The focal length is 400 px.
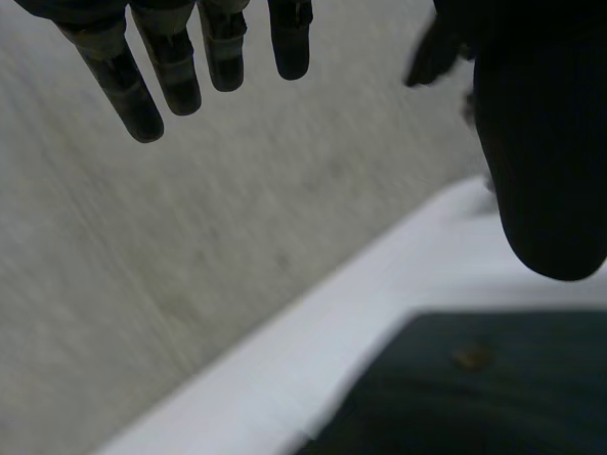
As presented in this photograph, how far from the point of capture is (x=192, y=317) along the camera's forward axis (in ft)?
1.950

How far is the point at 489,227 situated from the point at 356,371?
289 millimetres

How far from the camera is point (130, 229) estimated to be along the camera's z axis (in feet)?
1.858

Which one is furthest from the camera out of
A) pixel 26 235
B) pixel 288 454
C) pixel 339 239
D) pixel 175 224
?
pixel 339 239

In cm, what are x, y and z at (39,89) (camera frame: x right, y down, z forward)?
(-35.1, -18.4, 53.1)

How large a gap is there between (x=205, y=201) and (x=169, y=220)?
0.202ft

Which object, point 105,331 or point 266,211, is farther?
point 266,211

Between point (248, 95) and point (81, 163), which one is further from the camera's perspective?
point (248, 95)

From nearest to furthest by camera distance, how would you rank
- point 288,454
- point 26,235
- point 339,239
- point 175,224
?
point 288,454
point 26,235
point 175,224
point 339,239

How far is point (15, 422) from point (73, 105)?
411mm

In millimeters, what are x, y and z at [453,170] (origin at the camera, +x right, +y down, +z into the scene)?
(337, -129, 898)

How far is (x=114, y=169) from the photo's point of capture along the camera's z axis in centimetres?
56.4

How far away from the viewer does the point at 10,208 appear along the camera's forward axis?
502mm

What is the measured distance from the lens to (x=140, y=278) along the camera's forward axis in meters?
0.566

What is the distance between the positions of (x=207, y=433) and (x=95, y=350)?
0.219 metres

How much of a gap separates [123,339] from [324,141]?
46.5 centimetres

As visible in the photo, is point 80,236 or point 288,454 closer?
point 288,454

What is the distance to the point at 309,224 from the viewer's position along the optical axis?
0.706 metres

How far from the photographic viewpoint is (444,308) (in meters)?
0.396

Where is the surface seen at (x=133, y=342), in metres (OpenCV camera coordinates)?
(-0.235, 0.159, 0.553)

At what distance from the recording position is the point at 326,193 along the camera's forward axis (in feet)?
2.392

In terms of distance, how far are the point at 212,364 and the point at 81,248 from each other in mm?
248

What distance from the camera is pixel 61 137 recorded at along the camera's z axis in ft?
1.763
